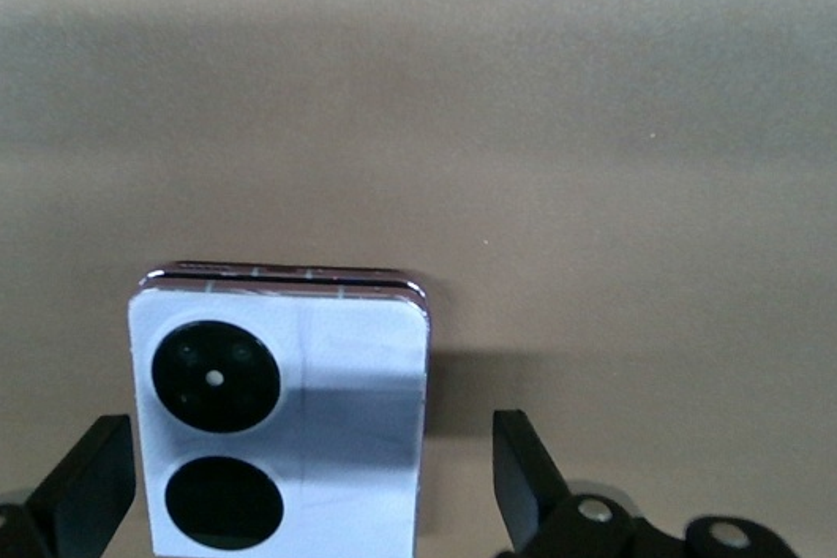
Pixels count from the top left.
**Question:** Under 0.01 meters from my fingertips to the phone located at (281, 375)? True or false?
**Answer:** false

